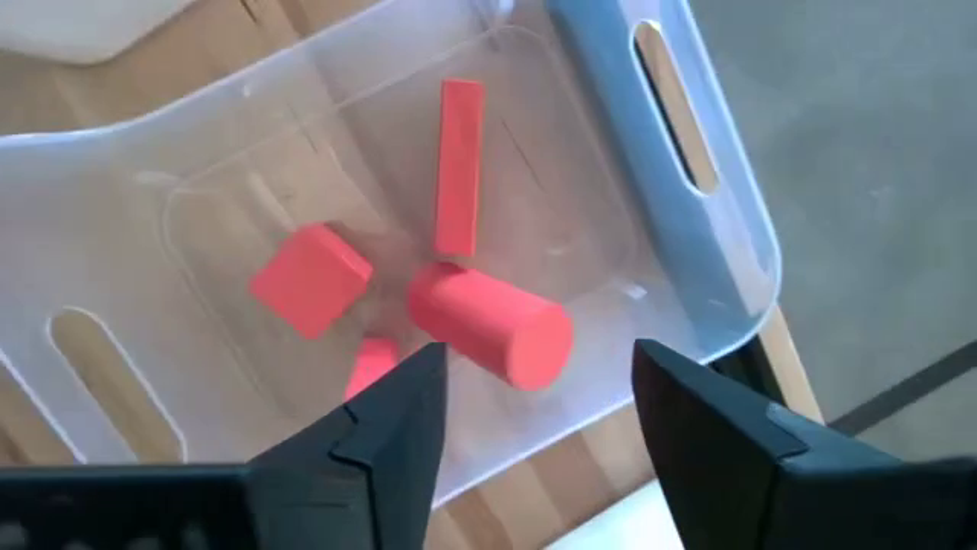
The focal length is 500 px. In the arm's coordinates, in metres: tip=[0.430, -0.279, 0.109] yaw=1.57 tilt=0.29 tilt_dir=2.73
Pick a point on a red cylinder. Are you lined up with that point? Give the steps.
Red cylinder: pixel (489, 324)
Where the gripper would land: (515, 324)
Error right in the picture ≈ -0.007 m
Error up in the picture ≈ -0.001 m
Picture right, in the arm's axes = (cos(yaw), sin(yaw)) = (cos(1.57), sin(1.57)) = (0.001, 1.000)
Picture up, in the arm's axes = (-sin(yaw), cos(yaw)) = (-1.000, 0.001)
Move = error right * picture right + error up * picture up = -0.007 * (0.001, 1.000) + (-0.001) * (-1.000, 0.001) = (0.001, -0.007) m
Goal = tip + move = (0.430, -0.279) + (0.001, -0.007) = (0.431, -0.286) m
Distance to move = sqrt(0.001^2 + (-0.007)^2) = 0.007 m
Lined up (within 0.02 m)? 0.007 < 0.02, so yes
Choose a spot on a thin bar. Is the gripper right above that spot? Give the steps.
Thin bar: pixel (457, 165)
Where the gripper would land: (515, 324)
Error right in the picture ≈ -0.016 m
Error up in the picture ≈ 0.052 m
Picture right, in the arm's axes = (cos(yaw), sin(yaw)) = (cos(1.57), sin(1.57)) = (0.001, 1.000)
Picture up, in the arm's axes = (-sin(yaw), cos(yaw)) = (-1.000, 0.001)
Move = error right * picture right + error up * picture up = -0.016 * (0.001, 1.000) + 0.052 * (-1.000, 0.001) = (-0.052, -0.016) m
Goal = tip + move = (0.430, -0.279) + (-0.052, -0.016) = (0.378, -0.295) m
Distance to move = sqrt((-0.052)^2 + (-0.016)^2) = 0.054 m
Lined up (within 0.02 m)? 0.054 >= 0.02, so no
